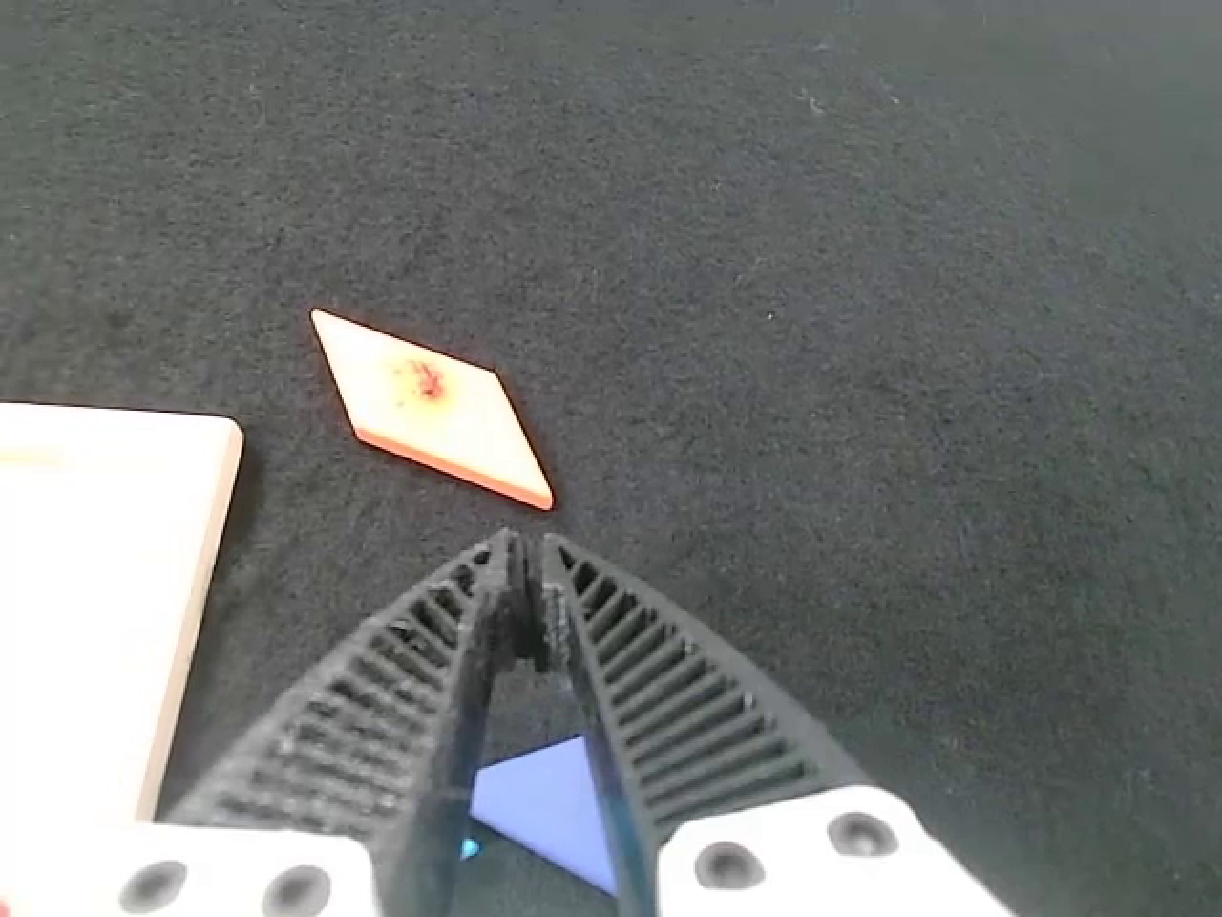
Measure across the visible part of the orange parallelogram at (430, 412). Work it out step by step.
Actual span ≈ 2.6 cm
Endpoints: (412, 461), (452, 358)
Apparent span = sqrt((452 - 412)^2 + (461 - 358)^2) = 110 px
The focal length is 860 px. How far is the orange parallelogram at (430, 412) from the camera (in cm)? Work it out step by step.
Depth = focal length * actual span / apparent span = 860 * 2.6 / 110 = 20.3 cm
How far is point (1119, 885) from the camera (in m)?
0.169
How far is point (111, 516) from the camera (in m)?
0.188
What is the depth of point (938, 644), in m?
0.191
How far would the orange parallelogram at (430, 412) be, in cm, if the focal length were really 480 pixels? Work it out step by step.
Depth = focal length * actual span / apparent span = 480 * 2.6 / 110 = 11.3 cm
